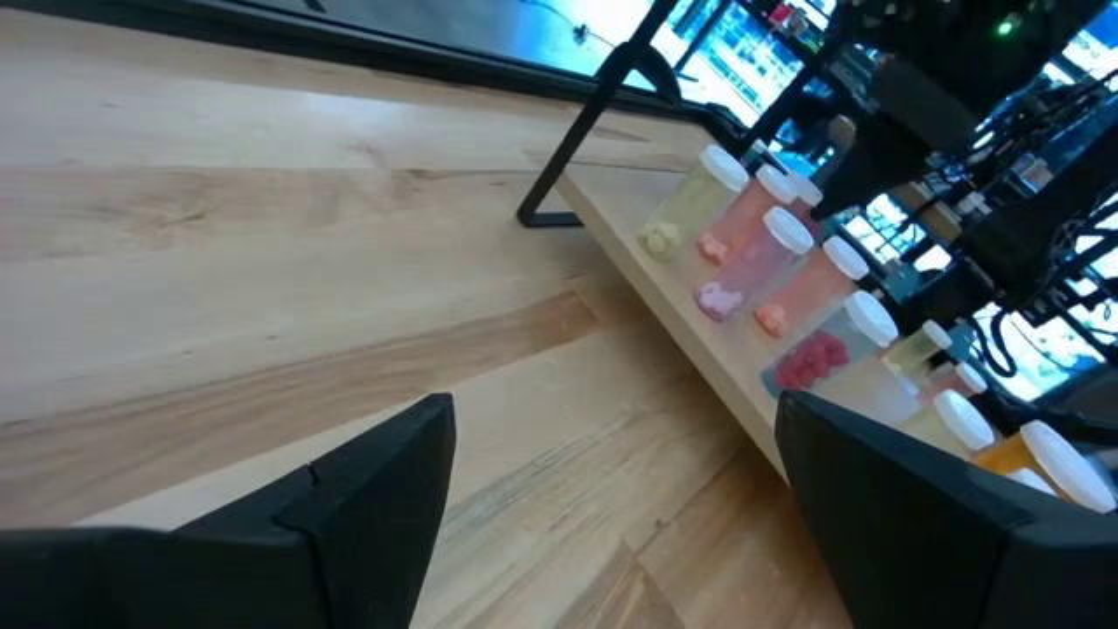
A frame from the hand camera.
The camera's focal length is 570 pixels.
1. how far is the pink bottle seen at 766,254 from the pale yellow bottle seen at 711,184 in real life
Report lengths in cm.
4cm
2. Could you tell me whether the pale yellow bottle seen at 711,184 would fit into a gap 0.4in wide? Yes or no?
No
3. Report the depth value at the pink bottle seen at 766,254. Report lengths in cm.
28cm
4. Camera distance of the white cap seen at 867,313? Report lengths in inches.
10in
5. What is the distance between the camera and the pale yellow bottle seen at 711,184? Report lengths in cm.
28cm
